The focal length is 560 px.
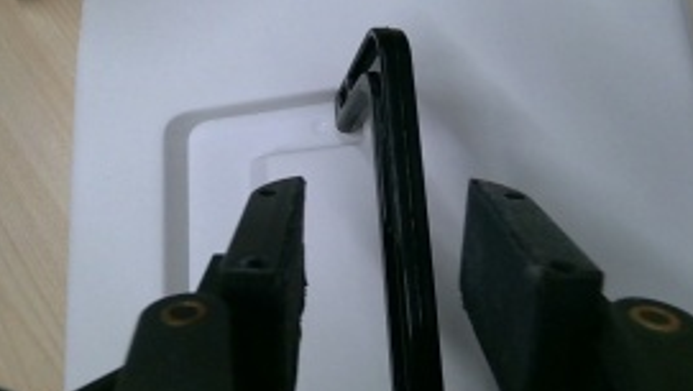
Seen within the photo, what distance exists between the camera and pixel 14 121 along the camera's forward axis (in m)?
0.207

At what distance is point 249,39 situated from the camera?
161 mm

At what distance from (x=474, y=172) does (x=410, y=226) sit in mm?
64

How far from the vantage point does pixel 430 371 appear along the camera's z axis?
0.080 metres

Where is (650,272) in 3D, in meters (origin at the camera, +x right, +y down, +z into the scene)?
(0.070, 0.017, 0.129)

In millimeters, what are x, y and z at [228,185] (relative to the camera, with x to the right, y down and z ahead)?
(-34, -3, 160)

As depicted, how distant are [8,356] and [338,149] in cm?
14.1

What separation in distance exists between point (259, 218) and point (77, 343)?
104 mm

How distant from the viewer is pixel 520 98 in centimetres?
14.2

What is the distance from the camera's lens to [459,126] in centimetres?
14.4

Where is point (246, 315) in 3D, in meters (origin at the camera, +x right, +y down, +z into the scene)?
(-0.013, 0.016, 0.073)

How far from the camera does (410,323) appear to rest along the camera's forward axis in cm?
8.2

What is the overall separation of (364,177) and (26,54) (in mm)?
151

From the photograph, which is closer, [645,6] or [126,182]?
[645,6]

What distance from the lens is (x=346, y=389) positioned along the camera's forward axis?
14.5 centimetres

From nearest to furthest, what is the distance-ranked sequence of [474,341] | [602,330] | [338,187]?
[602,330] < [474,341] < [338,187]

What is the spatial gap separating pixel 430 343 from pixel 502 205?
0.086 feet

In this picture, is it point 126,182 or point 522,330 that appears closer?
point 522,330

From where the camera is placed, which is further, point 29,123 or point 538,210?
point 29,123

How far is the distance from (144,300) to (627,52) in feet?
0.470

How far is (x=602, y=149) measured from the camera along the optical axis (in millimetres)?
136

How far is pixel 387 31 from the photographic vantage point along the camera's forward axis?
100 mm

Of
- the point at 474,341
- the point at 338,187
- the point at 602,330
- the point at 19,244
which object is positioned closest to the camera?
the point at 602,330
